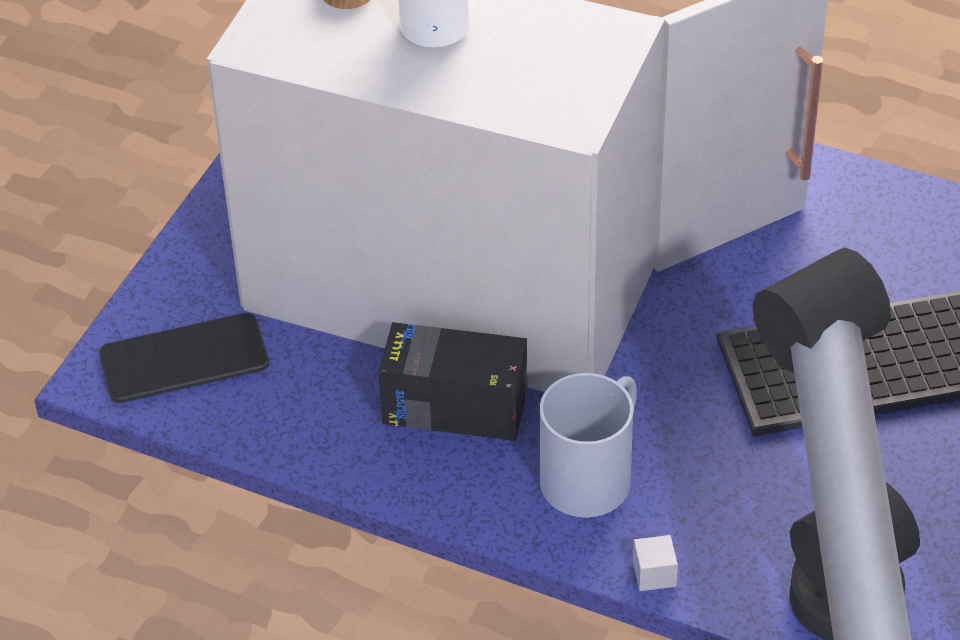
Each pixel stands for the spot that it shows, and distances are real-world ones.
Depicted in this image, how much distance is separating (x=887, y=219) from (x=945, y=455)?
31.9 centimetres

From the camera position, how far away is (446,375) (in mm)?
2297

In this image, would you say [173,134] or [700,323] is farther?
[173,134]

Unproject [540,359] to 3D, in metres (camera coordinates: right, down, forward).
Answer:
(0.059, 0.038, 2.351)

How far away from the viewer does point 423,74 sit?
2204mm

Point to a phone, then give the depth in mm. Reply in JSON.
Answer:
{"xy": [183, 357], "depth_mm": 2414}

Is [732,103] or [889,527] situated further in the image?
[732,103]

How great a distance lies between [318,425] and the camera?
2.361 metres

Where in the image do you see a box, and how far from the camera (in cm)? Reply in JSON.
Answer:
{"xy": [453, 381], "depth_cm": 229.3}

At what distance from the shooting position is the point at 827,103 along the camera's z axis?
3.876 m

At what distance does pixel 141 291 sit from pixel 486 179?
1.533 feet

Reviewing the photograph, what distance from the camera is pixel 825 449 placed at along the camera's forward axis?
1924mm

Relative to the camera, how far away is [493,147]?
216.4cm

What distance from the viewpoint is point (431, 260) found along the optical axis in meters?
2.305

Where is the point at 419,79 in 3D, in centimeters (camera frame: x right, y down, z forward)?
(-5.5, -21.8, 219.9)

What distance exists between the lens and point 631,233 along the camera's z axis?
2347mm

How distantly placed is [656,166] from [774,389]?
247mm

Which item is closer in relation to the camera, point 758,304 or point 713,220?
point 758,304

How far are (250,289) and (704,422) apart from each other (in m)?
0.475
